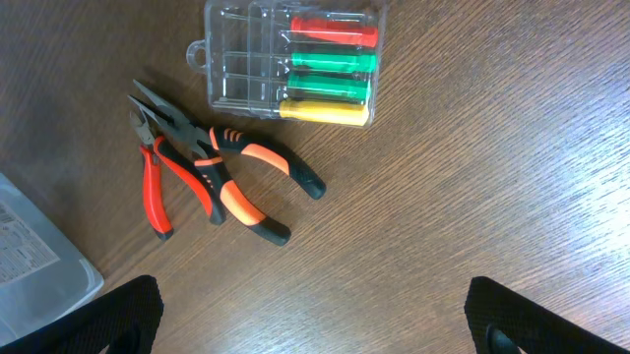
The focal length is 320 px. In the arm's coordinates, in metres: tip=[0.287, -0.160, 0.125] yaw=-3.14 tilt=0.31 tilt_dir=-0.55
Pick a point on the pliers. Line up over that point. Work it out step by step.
Pliers: pixel (218, 139)
Where the gripper would land: (364, 176)
Offset right in the picture ≈ -0.103 m
Offset up in the picture ≈ 0.023 m
Picture right, in the arm's axes = (cos(yaw), sin(yaw)) = (cos(-3.14), sin(-3.14)) = (-1.000, -0.002)
Picture up, in the arm's axes = (-sin(yaw), cos(yaw)) = (0.002, -1.000)
Move = offset right · picture right + offset up · picture up = -0.103 · (-1.000, -0.002) + 0.023 · (0.002, -1.000) = (0.103, -0.023) m
New position = tip + move = (0.287, -0.160) + (0.103, -0.023) = (0.390, -0.183) m
Length of the move = √(0.103² + (-0.023)²) = 0.106 m
Lined up to begin with (within 0.02 m)? 0.106 ≥ 0.02, so no
